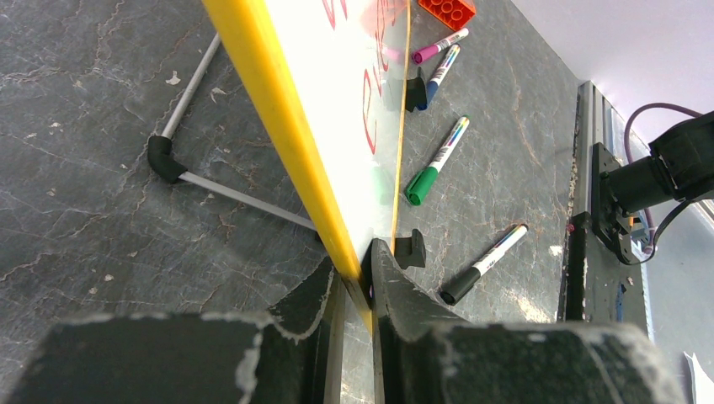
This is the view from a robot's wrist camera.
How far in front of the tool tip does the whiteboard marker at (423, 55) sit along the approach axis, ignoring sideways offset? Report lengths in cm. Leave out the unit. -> 26.7
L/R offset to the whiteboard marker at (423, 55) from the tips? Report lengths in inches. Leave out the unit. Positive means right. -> 2.5
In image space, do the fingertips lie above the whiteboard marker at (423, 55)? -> no
